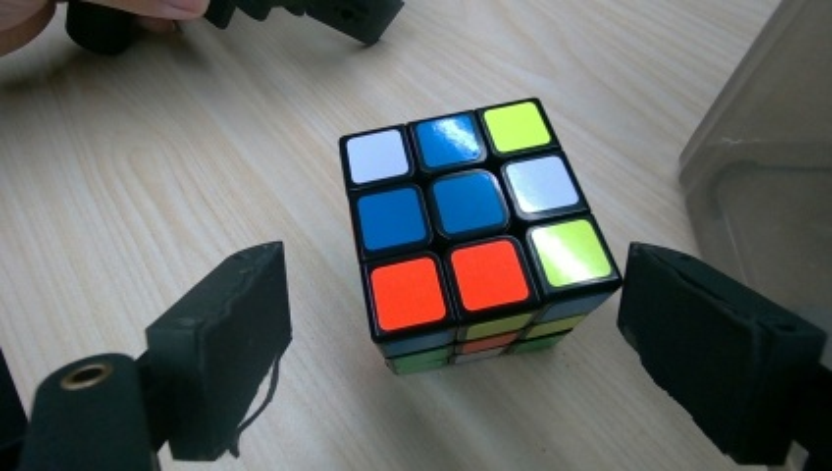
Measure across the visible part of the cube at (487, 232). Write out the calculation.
Physical size ≈ 5.5 cm
Edges: (357, 258), (589, 213)
Size in pixels = sqrt((589 - 357)^2 + (258 - 213)^2) = 236 px
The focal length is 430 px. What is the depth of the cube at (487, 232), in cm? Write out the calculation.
Distance = focal length * physical size / size in pixels = 430 * 5.5 / 236 = 10.0 cm
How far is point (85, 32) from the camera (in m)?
0.20
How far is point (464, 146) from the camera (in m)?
0.11
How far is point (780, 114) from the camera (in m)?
0.12
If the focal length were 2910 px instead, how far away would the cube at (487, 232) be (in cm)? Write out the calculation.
Distance = focal length * physical size / size in pixels = 2910 * 5.5 / 236 = 67.8 cm
